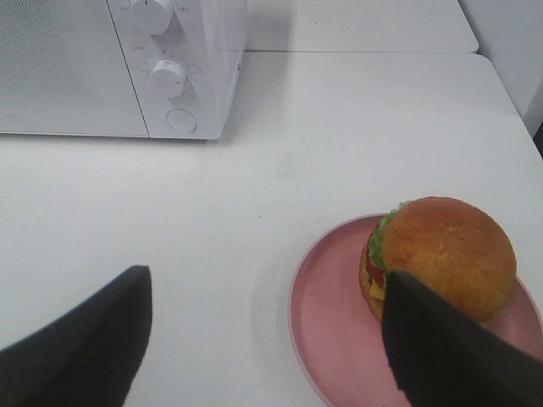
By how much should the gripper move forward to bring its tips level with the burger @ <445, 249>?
0.174 m.
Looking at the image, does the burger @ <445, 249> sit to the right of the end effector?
Yes.
